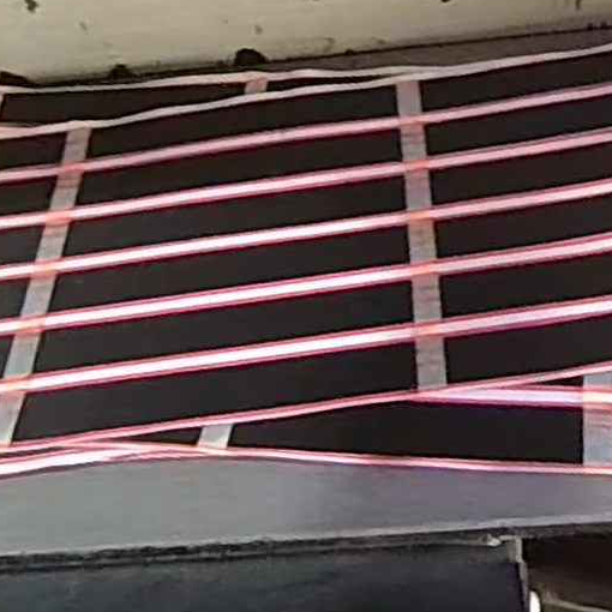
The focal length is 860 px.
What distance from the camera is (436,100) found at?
0.480 metres

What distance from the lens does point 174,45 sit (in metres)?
0.548

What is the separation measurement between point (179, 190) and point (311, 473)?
0.193 meters

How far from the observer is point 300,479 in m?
0.376

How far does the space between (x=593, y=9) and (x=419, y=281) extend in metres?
0.220

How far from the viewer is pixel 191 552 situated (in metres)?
0.385

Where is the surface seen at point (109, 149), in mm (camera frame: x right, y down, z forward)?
(-111, -92, 520)

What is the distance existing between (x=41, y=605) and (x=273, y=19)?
34.0 centimetres

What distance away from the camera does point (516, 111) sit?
0.467 m

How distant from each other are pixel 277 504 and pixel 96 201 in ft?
0.709

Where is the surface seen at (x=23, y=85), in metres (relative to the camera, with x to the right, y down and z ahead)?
(-0.174, -0.139, 0.569)

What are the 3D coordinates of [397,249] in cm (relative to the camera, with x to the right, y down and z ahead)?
(4.6, -2.9, 42.7)

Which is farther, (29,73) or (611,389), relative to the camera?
(29,73)

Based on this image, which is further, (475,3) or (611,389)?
(475,3)

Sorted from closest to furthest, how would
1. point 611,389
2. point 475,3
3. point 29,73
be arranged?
1. point 611,389
2. point 475,3
3. point 29,73

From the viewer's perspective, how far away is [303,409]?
388mm

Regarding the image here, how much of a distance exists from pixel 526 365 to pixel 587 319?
35mm

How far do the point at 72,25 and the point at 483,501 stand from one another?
14.98 inches

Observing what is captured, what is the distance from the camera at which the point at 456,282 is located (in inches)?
16.04

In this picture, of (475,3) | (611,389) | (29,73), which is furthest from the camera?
(29,73)

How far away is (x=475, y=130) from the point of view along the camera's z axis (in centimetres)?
46.3

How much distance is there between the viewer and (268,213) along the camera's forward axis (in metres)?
0.476
